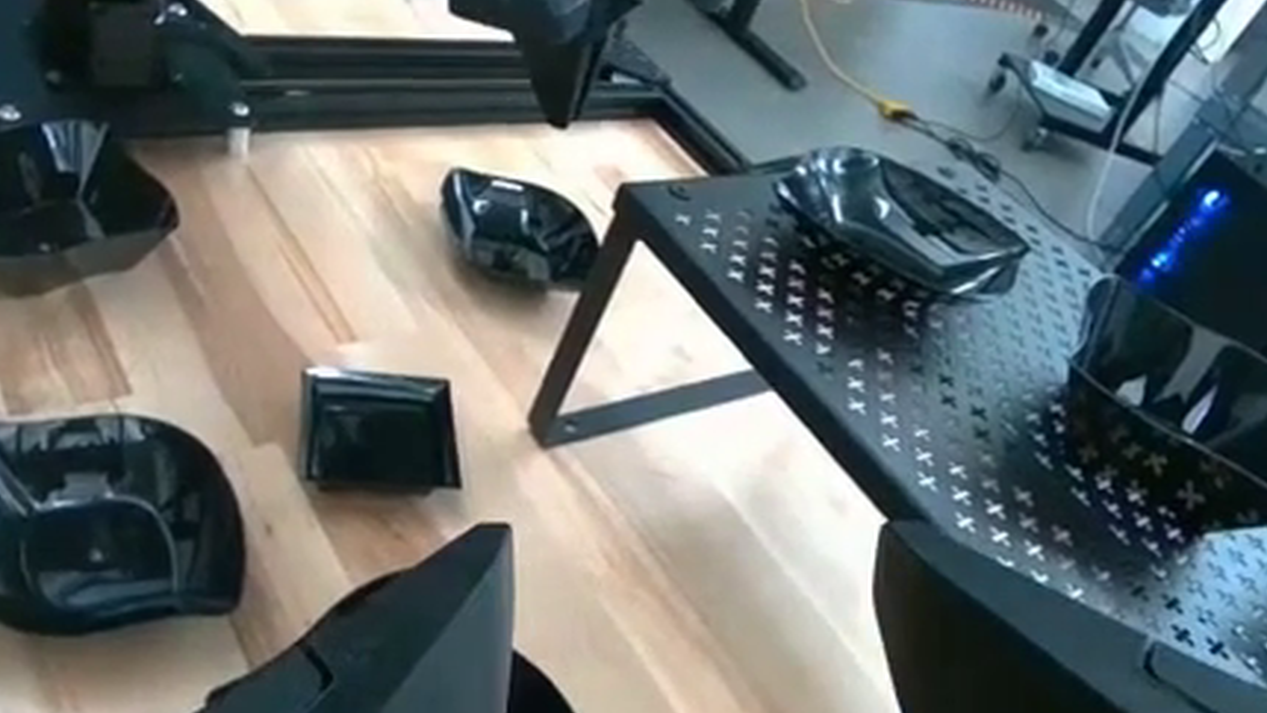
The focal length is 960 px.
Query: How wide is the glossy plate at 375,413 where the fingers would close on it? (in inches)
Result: 2.3
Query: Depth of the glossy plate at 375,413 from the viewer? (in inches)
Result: 15.7
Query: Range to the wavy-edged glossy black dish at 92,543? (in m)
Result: 0.323
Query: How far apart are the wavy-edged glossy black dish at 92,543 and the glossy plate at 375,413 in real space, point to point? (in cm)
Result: 11.7
